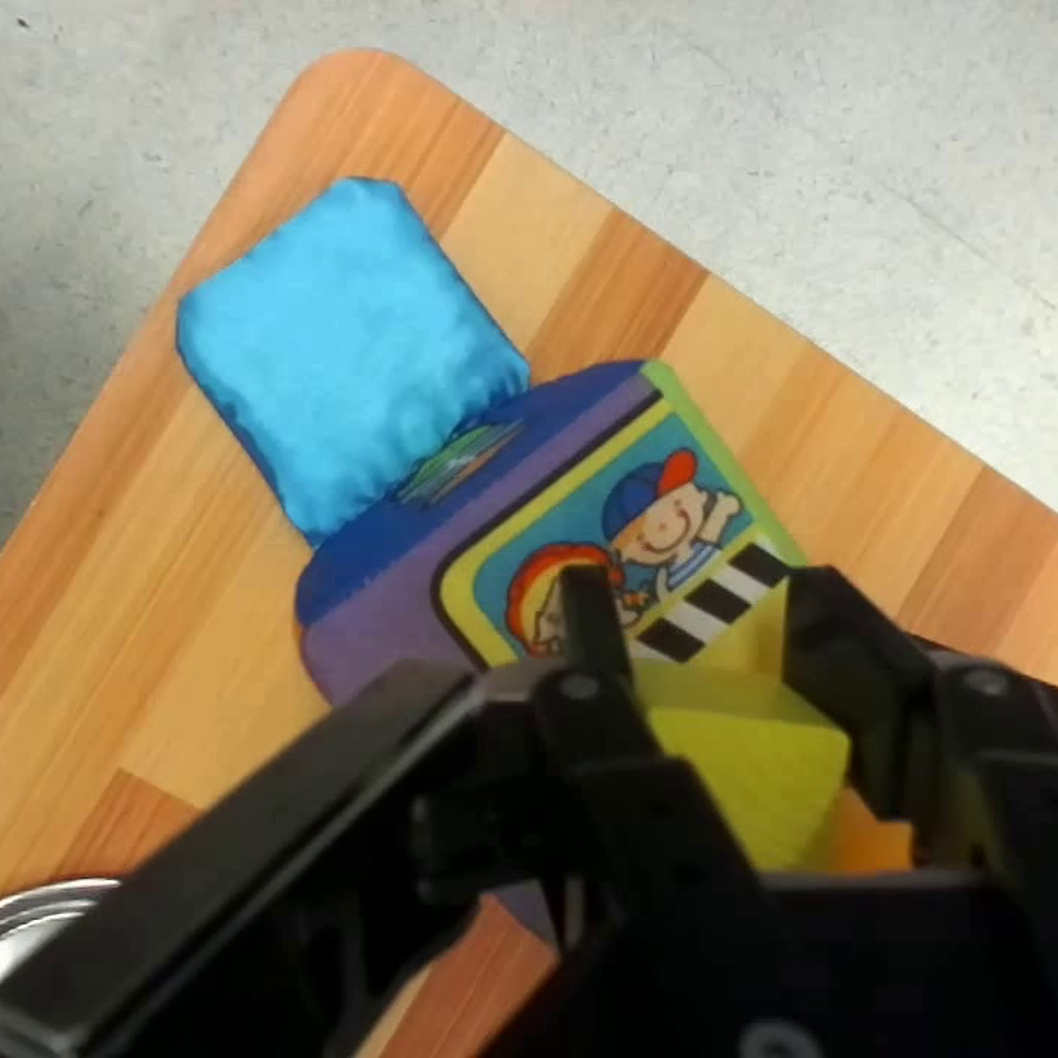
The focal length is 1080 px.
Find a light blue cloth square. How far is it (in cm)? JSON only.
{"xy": [347, 354], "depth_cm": 25.3}
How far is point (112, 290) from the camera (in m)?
0.767
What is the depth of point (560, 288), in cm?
28.0
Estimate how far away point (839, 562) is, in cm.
30.2
